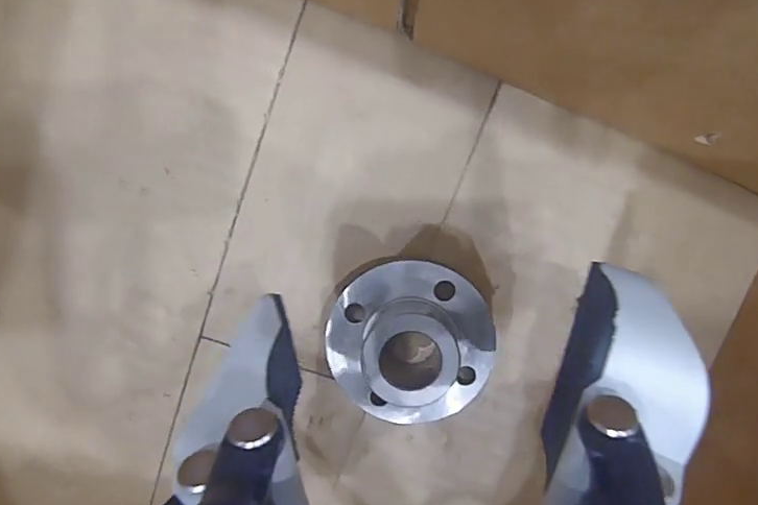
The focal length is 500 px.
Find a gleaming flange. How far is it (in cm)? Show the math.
Pixel: (411, 352)
Opposite edges: (351, 281), (471, 401)
Span in pixels = √((471 − 351)² + (401 − 281)²) = 170 px
Real span ≈ 5.4 cm
Depth = focal length × real span ÷ span in pixels = 500 × 5.4 ÷ 170 = 15.9 cm
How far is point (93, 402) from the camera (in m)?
0.167
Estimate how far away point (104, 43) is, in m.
0.143
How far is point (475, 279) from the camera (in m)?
0.165
